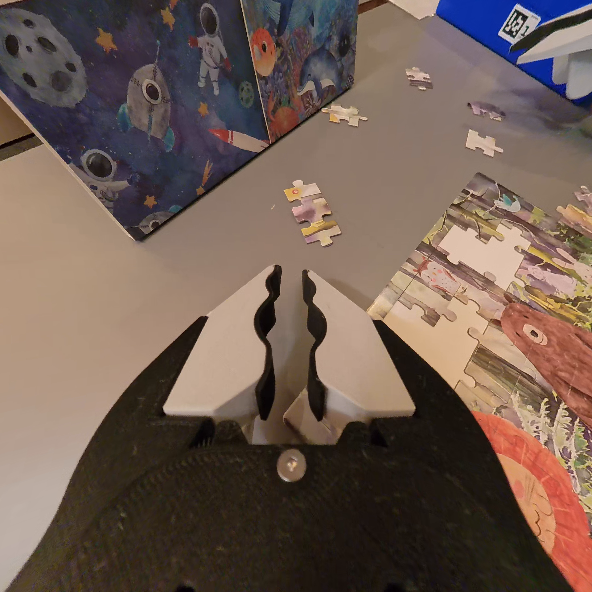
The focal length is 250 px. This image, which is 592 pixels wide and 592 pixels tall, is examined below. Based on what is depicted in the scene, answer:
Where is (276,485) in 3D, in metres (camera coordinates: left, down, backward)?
(0.004, 0.036, -0.047)

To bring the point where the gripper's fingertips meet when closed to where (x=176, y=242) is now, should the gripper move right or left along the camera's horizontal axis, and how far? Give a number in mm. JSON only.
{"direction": "left", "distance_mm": 90}

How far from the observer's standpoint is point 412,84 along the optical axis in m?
0.310

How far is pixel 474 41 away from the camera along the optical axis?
14.95 inches

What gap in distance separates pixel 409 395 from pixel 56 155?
196 millimetres

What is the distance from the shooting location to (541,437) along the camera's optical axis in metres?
0.156

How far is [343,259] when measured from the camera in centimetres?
19.7

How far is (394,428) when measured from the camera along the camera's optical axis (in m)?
0.061

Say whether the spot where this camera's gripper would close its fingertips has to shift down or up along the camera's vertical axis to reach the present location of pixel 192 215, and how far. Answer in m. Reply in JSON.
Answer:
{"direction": "up", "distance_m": 0.049}

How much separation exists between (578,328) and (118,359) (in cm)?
32.8

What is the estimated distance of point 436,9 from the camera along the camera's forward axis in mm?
407

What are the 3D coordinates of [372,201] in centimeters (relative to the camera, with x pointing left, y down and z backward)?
(-6.9, -8.5, -22.5)

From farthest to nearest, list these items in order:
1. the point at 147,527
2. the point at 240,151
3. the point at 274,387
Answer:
1. the point at 240,151
2. the point at 274,387
3. the point at 147,527

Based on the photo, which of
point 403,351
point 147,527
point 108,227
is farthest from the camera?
point 108,227

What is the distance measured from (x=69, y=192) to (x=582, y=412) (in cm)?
40.1

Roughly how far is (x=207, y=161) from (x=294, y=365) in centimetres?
16.8

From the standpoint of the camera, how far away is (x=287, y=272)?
18.7 cm

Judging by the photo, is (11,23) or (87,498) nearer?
(87,498)

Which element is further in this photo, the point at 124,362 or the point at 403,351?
the point at 124,362

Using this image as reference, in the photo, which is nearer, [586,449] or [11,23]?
[11,23]

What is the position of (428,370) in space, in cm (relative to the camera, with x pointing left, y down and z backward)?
(-4.0, 2.3, -7.5)

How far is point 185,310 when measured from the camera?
16.7 cm

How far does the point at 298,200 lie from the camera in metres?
0.216

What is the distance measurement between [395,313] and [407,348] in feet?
0.346

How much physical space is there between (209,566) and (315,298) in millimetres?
83

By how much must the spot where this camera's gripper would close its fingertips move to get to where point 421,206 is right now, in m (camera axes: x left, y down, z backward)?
(-0.115, -0.068, -0.076)

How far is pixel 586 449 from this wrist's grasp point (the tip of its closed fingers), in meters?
0.214
